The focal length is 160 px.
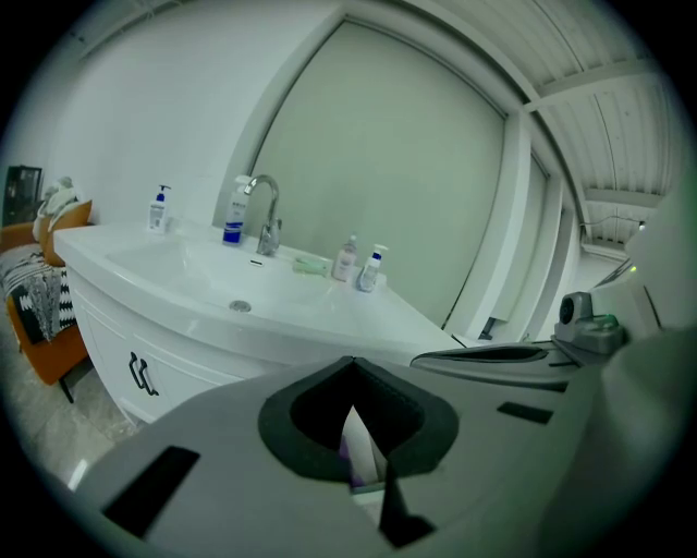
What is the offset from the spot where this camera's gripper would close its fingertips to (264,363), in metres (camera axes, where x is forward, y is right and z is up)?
(0.112, -0.142, -0.081)

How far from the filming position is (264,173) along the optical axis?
663 millimetres

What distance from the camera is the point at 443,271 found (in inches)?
41.09

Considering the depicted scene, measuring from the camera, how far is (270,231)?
1.638ft

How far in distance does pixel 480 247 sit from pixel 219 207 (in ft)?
5.287

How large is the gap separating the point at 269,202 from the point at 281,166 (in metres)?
0.188

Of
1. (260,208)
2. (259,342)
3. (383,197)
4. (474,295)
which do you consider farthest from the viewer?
(474,295)

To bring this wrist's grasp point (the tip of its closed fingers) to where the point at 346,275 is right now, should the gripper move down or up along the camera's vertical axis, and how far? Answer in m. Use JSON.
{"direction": "up", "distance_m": 0.062}

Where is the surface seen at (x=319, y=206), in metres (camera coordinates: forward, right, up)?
(0.766, -0.152, 0.350)

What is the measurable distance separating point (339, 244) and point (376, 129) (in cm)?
66.8

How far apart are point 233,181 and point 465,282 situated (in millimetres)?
1563

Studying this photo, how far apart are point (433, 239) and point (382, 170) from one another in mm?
512

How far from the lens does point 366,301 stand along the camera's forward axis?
47.5cm

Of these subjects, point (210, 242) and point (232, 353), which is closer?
point (232, 353)

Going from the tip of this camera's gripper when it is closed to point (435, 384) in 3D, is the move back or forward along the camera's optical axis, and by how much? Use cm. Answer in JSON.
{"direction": "back", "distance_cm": 5.3}

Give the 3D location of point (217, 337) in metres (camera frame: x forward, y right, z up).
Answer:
(0.163, -0.164, -0.074)

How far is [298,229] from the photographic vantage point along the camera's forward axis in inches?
30.55

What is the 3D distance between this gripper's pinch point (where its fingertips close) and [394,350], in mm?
141

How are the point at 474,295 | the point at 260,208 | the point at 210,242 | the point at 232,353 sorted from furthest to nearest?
the point at 474,295, the point at 260,208, the point at 210,242, the point at 232,353

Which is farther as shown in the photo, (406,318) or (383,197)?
(383,197)

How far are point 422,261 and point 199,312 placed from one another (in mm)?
1047

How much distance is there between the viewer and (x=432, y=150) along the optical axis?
2.572ft

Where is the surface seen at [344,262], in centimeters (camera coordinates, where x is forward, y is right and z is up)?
(59.1, -2.1, 5.6)

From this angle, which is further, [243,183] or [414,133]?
[414,133]

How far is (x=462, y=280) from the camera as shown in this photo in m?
1.109

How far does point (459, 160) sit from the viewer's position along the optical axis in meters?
0.830

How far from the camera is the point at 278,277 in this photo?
0.504 metres
